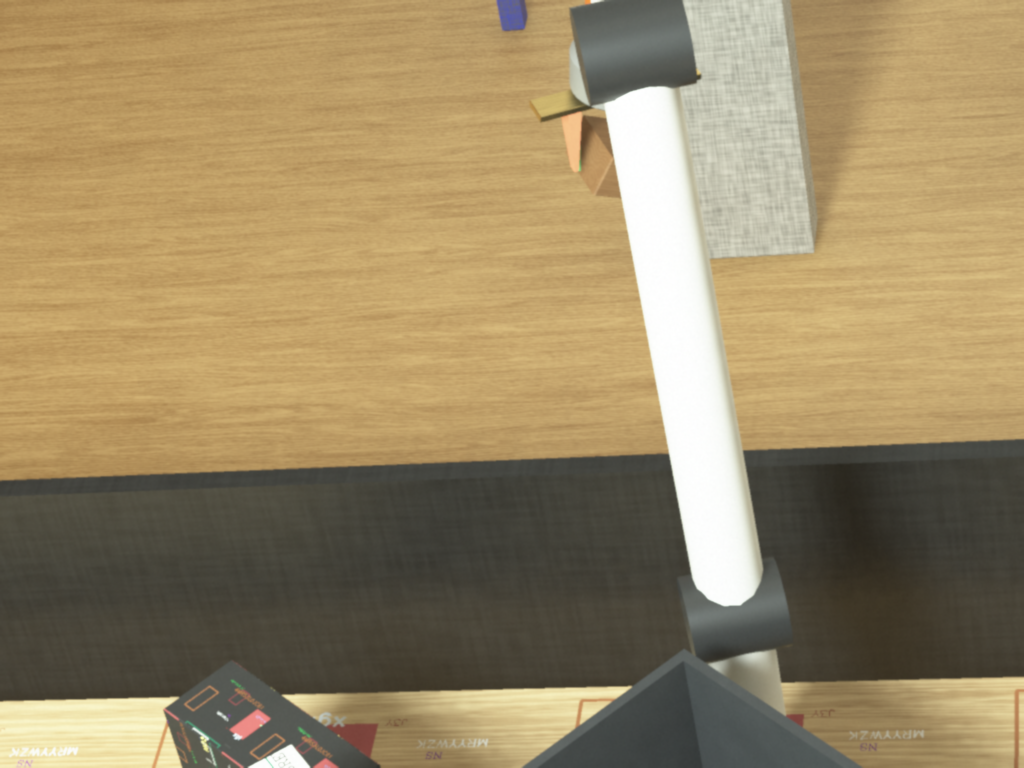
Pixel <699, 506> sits 197 centimetres from the camera.
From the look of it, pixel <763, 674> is 205 centimetres from the camera.
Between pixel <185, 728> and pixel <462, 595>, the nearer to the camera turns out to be pixel <185, 728>.
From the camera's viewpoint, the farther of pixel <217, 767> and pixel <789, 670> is pixel <789, 670>.
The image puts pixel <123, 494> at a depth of 232 centimetres.
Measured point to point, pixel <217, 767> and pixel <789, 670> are 53 centimetres apart.
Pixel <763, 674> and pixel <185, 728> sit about 40 centimetres from each other.
